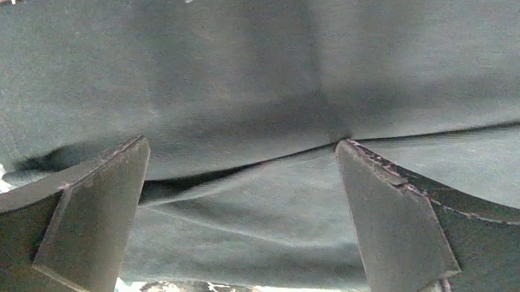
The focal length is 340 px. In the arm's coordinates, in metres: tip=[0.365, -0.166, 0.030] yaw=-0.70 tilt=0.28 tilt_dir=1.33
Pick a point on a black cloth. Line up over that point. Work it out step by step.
Black cloth: at (354, 16)
Spot straight below the gripper: (247, 123)
Gap right in the image ≈ 0.040 m
Gap up in the image ≈ 0.057 m
Image right, in the arm's axes = (cos(yaw), sin(yaw)) = (cos(-0.70), sin(-0.70)) = (0.765, -0.644)
Image up, in the arm's axes = (-sin(yaw), cos(yaw)) = (0.644, 0.765)
Move = gap right × image right + gap up × image up = 0.040 × (0.765, -0.644) + 0.057 × (0.644, 0.765) = (0.067, 0.018) m
Goal = tip + move = (0.365, -0.166) + (0.067, 0.018) = (0.432, -0.148) m
Length of the move = √(0.067² + 0.018²) = 0.069 m
Lined up before the move (within 0.02 m)? 0.069 ≥ 0.02, so no
